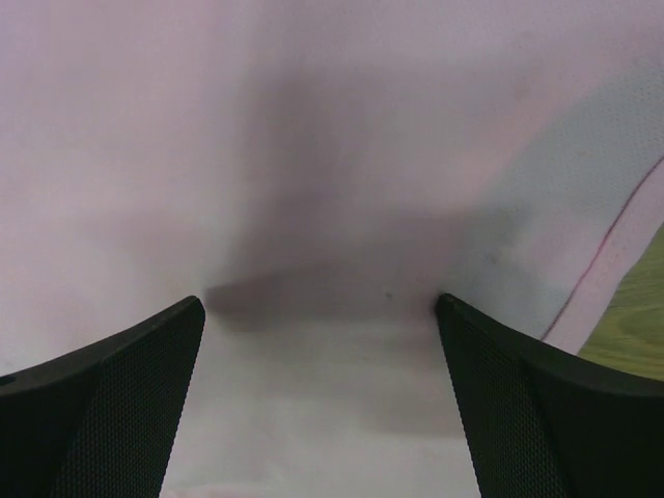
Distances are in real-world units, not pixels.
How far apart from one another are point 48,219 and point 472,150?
6.85 inches

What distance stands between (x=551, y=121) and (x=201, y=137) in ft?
0.386

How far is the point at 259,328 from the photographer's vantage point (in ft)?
0.562

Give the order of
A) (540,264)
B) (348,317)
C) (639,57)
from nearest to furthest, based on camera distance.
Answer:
(639,57) → (540,264) → (348,317)

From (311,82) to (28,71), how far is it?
0.360 feet

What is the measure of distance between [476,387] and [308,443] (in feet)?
0.349

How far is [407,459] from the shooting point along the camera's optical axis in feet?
0.594

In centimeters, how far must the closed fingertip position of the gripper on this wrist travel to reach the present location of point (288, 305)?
2.0

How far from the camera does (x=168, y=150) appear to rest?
0.499 feet

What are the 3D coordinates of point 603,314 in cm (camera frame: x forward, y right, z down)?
(14.2, 9.5, 2.2)

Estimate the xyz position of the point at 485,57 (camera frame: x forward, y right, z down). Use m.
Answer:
(0.122, 0.045, -0.059)

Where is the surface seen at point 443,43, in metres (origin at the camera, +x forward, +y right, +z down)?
(0.123, 0.033, -0.063)

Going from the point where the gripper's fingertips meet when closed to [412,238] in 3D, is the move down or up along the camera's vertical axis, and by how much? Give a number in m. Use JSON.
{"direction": "up", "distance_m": 0.024}

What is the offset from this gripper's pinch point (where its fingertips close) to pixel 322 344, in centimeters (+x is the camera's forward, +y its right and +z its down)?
(1.9, 0.1, 1.9)

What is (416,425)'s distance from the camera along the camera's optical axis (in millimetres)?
174

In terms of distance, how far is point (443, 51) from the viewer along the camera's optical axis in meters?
0.124

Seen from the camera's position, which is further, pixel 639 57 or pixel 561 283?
pixel 561 283

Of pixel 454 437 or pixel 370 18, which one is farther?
pixel 454 437

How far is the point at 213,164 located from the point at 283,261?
45mm

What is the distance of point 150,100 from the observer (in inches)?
5.77

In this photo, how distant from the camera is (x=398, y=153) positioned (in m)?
0.137

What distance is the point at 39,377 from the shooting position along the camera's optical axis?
7.9 cm

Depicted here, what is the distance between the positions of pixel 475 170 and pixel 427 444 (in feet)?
0.388

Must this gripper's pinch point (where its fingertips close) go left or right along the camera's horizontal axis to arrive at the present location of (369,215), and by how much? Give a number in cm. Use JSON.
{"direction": "right", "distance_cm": 1.9}

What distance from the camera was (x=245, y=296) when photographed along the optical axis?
0.167 m

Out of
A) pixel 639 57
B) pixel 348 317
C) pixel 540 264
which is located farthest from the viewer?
pixel 348 317
